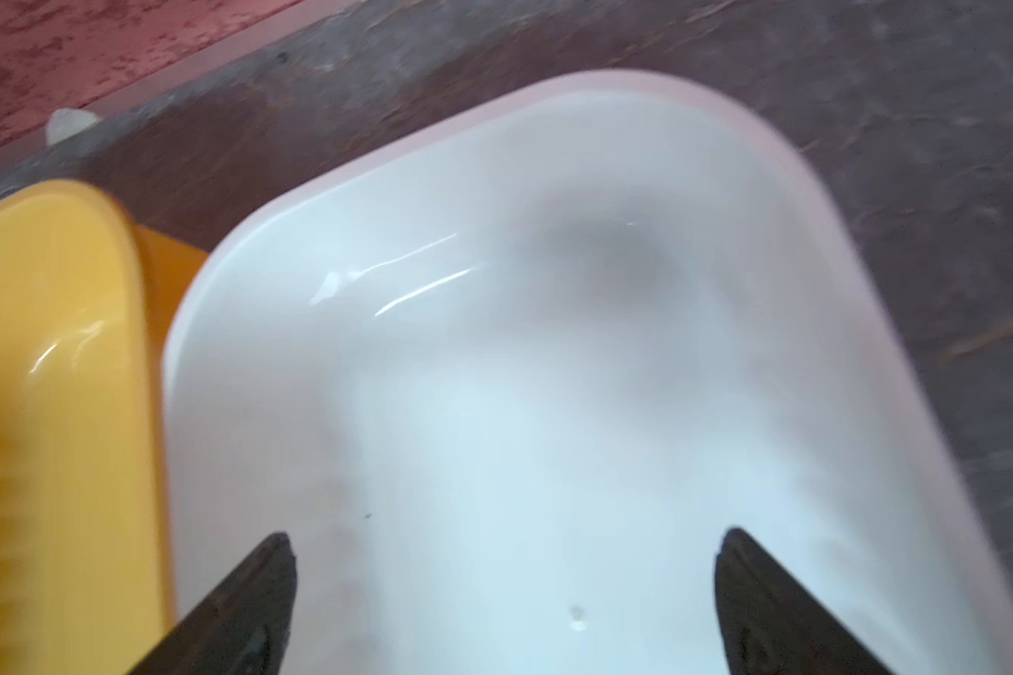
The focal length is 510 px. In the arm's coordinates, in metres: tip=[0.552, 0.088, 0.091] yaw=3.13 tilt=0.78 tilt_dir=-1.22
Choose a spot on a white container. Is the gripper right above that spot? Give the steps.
White container: at (539, 351)
Going straight down, the gripper lands at: (563, 506)
Offset right in the image ≈ -0.007 m
Offset up in the image ≈ 0.044 m
Image right, in the arm's axes = (cos(yaw), sin(yaw)) = (cos(3.13), sin(3.13)) = (-1.000, 0.012)
Image up, in the arm's axes = (-sin(yaw), cos(yaw)) = (-0.012, -1.000)
Move = offset right · image right + offset up · image up = -0.007 · (-1.000, 0.012) + 0.044 · (-0.012, -1.000) = (0.006, -0.044) m
Goal = tip + move = (0.552, 0.088) + (0.006, -0.044) = (0.558, 0.044) m
Distance to move = √(0.006² + (-0.044)²) = 0.044 m
Lined up (within 0.02 m)? 0.044 ≥ 0.02, so no
